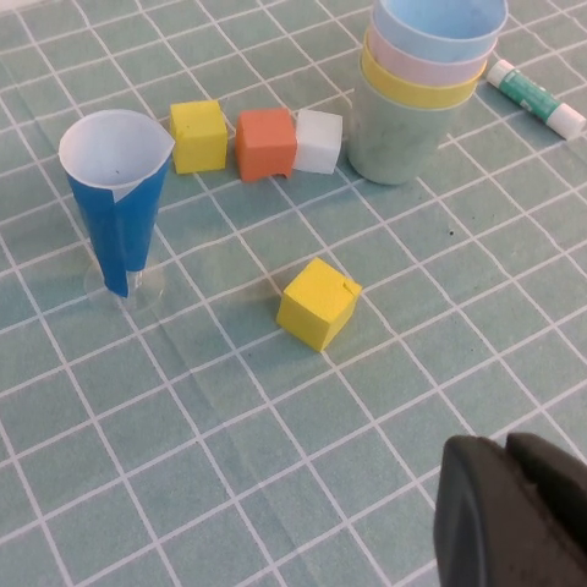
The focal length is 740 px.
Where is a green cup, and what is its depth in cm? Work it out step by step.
Position in the image: (395, 137)
Endpoints: (348, 120), (436, 145)
Apparent span = sqrt((436 - 348)^2 + (145 - 120)^2) = 91 px
Real span ≈ 6.4 cm
Distance = focal length * real span / apparent span = 740 * 6.4 / 91 = 52.0 cm
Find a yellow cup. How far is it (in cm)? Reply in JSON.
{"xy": [404, 92], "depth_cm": 46.0}
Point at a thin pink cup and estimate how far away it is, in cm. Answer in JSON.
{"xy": [423, 72], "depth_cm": 44.4}
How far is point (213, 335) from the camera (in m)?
0.47
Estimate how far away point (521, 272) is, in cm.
51.4
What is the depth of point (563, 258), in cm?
52.3
